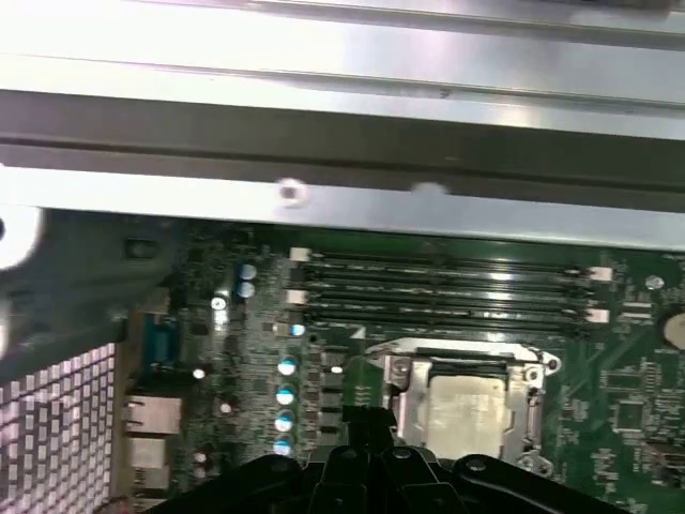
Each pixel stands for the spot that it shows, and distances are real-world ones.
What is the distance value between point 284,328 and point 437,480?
13.4 centimetres

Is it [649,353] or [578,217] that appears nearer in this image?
[578,217]

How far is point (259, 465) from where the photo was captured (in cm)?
10.6

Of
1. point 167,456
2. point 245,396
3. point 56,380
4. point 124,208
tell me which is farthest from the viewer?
point 245,396

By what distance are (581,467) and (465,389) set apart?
0.271 feet

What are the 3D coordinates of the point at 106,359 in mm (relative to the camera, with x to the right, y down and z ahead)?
(-100, 41, 178)

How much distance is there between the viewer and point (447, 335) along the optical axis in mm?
224

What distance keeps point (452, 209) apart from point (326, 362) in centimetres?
16.1

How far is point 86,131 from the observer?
70mm

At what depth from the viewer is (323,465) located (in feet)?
0.36

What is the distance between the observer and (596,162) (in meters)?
0.07

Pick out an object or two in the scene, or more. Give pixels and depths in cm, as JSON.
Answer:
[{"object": "cpu", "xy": [468, 413], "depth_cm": 21.8}]

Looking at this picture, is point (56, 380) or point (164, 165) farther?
point (56, 380)

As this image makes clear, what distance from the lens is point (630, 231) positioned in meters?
0.07

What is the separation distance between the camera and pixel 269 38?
0.25m

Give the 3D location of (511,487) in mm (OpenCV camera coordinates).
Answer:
(41, 54, 101)

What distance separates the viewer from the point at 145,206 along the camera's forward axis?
0.231ft

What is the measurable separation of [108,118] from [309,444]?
0.648 ft
